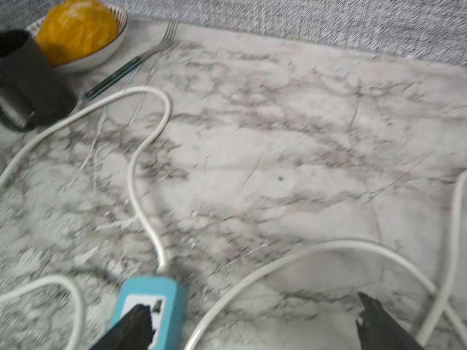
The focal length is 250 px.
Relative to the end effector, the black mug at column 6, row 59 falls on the left.
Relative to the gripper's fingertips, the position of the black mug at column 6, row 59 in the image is higher.
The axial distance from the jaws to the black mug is 28.1 cm.
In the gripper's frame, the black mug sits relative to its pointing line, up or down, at 7.2 cm up.
